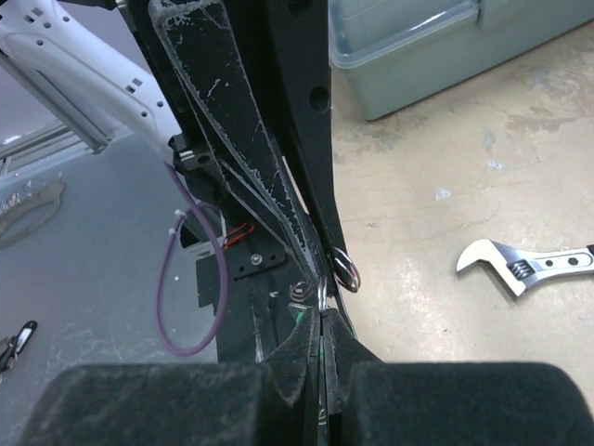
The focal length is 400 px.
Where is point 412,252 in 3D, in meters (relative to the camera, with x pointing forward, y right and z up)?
(0.430, 0.126, -0.032)

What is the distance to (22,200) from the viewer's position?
0.711 meters

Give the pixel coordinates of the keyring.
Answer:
[345, 270]

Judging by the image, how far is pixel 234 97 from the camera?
0.140m

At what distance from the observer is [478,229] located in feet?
1.367

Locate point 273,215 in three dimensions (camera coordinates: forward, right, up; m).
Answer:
(0.183, -0.010, 0.003)

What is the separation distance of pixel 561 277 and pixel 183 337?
1.320 feet

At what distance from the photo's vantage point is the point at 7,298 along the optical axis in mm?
603

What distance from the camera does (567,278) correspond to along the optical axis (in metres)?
0.360

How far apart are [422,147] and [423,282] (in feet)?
0.601

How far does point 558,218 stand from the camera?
1.285 feet

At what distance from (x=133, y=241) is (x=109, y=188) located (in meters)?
0.133

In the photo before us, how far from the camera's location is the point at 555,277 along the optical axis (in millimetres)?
360

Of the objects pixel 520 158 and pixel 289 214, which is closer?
pixel 289 214

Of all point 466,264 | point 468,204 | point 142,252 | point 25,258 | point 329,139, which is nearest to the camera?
point 329,139

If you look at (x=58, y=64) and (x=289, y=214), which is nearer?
(x=289, y=214)

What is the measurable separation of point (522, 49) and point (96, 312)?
2.139 ft

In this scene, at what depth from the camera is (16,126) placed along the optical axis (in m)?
0.910
